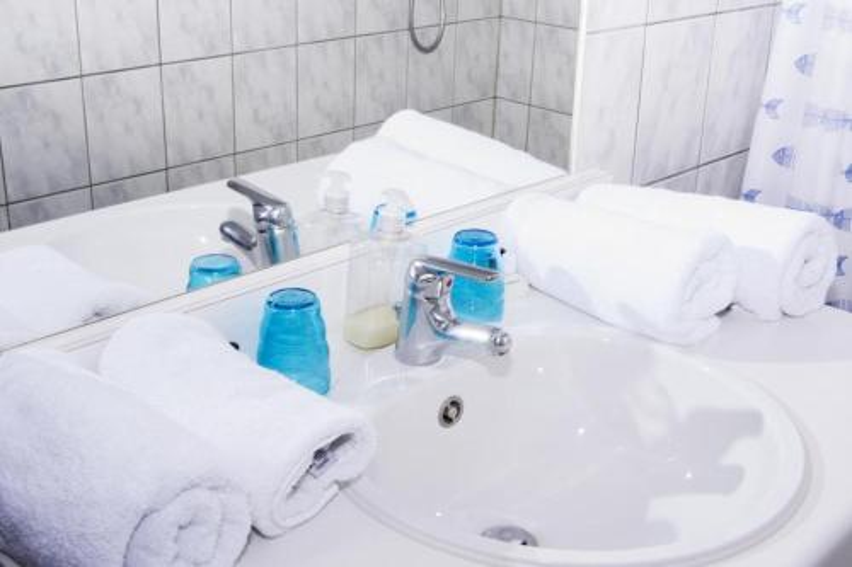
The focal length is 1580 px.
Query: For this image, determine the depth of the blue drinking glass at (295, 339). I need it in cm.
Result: Approximately 155 cm
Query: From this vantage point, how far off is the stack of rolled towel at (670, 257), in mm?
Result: Approximately 1678 mm
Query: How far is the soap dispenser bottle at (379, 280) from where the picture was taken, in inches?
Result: Approximately 67 in
